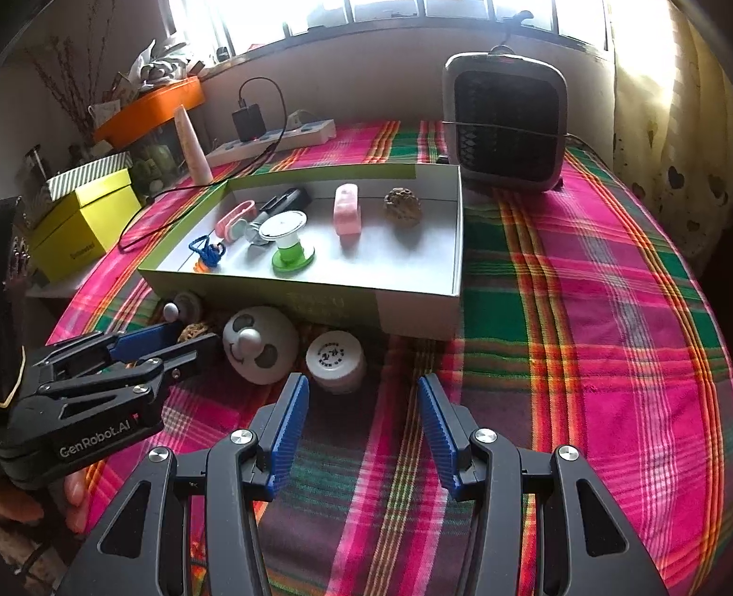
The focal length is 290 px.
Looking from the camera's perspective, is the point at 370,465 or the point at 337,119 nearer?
the point at 370,465

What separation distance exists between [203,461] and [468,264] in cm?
17.9

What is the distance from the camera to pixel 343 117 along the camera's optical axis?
52.4 cm

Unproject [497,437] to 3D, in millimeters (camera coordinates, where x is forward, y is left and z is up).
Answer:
(74, -40, -42)

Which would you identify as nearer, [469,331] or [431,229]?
[469,331]

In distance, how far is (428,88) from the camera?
17.68 inches

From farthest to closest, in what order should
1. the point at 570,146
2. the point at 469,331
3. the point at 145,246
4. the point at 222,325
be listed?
the point at 570,146
the point at 145,246
the point at 222,325
the point at 469,331

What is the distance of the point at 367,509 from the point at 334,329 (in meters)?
0.10

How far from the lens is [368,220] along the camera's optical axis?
0.756 ft

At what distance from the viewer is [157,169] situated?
0.46 meters

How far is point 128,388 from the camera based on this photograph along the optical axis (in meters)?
0.08

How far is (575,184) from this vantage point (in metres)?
0.25

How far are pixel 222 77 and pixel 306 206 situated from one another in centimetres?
54.3

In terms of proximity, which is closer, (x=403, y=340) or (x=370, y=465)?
(x=370, y=465)

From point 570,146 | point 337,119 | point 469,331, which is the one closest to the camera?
point 469,331

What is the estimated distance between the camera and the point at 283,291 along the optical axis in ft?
0.49

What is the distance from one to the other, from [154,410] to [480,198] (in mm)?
273

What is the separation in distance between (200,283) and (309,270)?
7.6 centimetres

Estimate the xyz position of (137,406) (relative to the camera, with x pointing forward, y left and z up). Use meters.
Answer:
(0.076, 0.084, -0.039)

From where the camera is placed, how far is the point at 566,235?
0.19 meters

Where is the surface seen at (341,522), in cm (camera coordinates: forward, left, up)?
(9.4, 1.0, -9.3)

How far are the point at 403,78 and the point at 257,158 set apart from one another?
1.059 feet

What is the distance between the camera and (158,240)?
0.30m
